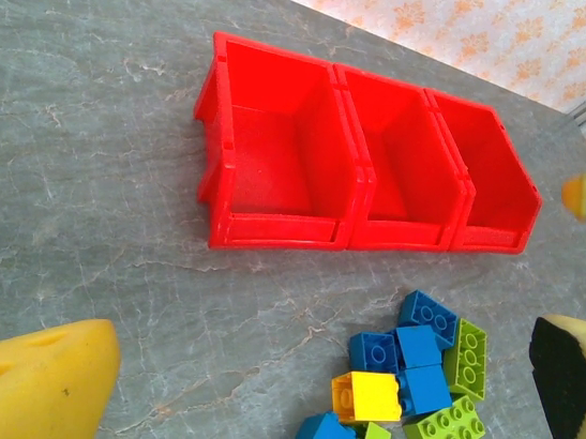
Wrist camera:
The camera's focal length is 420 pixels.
Prompt: If this photo were mirrored side-to-side, on which side of centre would the blue brick near (420,309) be: left or right?
Response: Left

Prompt: With a gradient filter shading the upper part of the frame, which of the blue brick near (420,309) or the yellow block near (365,396) receives heavier shading?
Response: The blue brick

Prompt: Approaching the lime-green brick near (465,359) to sweep it over to the yellow block near (365,396): come at it from the left or right, in camera terms?
Response: Right

Prompt: Which way does the blue lego near (372,350) slide in the picture if it's pulled away from the lime-green brick near (465,359), left or right?
Response: Left

